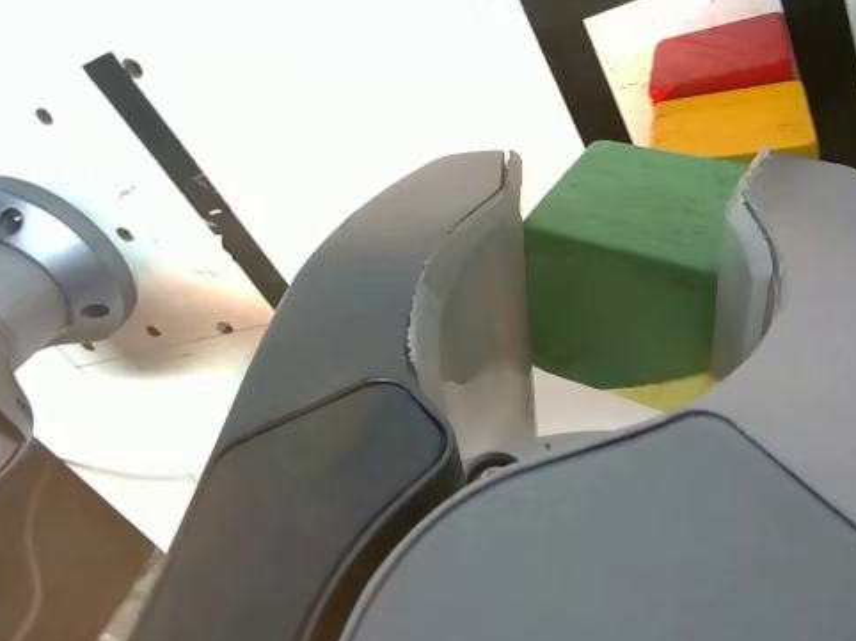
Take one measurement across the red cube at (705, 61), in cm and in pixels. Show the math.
Real size: about 3.9 cm
Edge pixels: (653, 72), (789, 44)
Apparent size = sqrt((789 - 653)^2 + (72 - 44)^2) = 139 px
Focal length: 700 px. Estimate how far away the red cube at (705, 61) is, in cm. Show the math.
Depth = focal length * real size / apparent size = 700 * 3.9 / 139 = 19.6 cm
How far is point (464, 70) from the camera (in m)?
0.258
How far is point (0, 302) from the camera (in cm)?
32.9
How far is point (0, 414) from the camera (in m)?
0.318
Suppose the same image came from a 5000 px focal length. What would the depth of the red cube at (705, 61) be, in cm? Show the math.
Depth = focal length * real size / apparent size = 5000 * 3.9 / 139 = 140.3 cm
